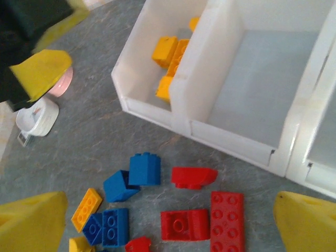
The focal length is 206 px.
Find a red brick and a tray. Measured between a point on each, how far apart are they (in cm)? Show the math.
Red brick: pixel (178, 225), depth ≈ 24.1 cm
Tray: pixel (231, 138), depth ≈ 21.1 cm
Gap across the image ≈ 11.7 cm
Depth gap = 24.1 - 21.1 = 3.0 cm
Total distance = √(gap across the image² + depth gap²) = √(11.7² + 3.0²) = 12.1 cm
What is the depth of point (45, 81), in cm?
20.5
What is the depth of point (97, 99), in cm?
42.9
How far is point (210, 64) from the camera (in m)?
0.24
